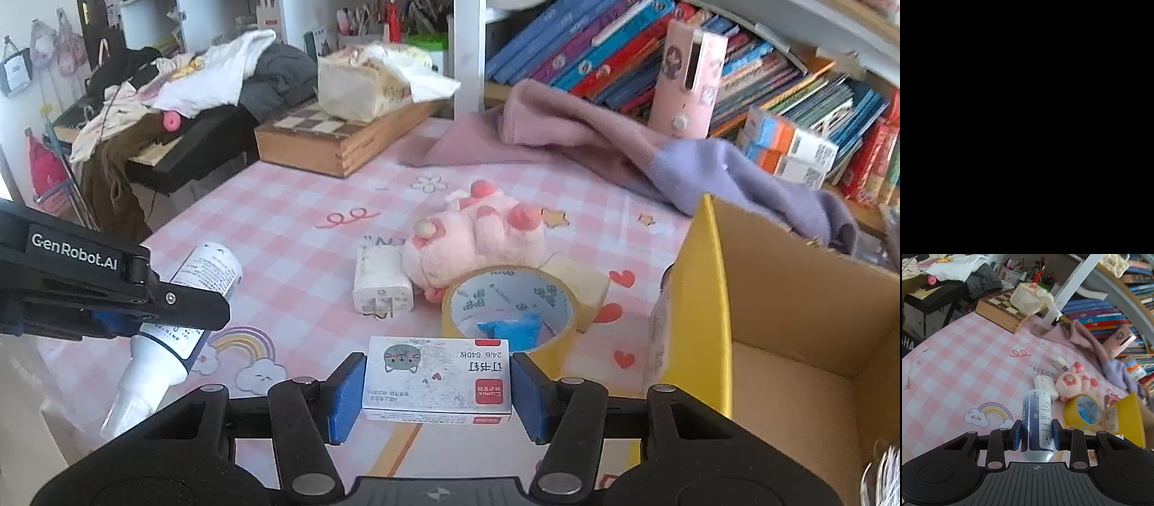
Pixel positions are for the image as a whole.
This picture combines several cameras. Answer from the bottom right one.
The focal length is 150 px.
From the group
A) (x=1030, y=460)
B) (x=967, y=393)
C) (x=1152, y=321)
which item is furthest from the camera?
(x=1152, y=321)

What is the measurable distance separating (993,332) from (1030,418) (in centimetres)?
30.2

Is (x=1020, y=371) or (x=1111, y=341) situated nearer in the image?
(x=1020, y=371)

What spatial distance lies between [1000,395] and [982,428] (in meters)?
0.076

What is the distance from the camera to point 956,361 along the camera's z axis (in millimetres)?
268

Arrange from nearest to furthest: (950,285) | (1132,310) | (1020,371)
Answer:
(1020,371), (950,285), (1132,310)

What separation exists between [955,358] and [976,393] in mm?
92

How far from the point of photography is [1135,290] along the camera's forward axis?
398 millimetres

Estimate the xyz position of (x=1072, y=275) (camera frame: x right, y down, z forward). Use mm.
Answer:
(154, -396, 419)

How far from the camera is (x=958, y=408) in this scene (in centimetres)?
21.9

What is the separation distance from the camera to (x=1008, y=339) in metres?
0.379

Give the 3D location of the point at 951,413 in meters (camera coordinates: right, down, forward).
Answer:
(-0.126, 0.052, 0.209)

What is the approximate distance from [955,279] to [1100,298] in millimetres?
553

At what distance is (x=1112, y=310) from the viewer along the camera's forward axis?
0.504 m

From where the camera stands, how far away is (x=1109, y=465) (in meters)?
0.051

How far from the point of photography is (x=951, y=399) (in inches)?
8.75

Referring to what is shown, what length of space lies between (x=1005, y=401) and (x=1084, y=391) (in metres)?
0.181

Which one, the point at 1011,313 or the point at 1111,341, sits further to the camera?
the point at 1111,341

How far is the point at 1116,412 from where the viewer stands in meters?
0.338

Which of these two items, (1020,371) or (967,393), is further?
(1020,371)

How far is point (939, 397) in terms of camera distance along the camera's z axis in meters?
0.212

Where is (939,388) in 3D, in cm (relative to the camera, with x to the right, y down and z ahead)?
(-15.7, 1.2, 22.1)

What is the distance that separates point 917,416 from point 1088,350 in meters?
0.562
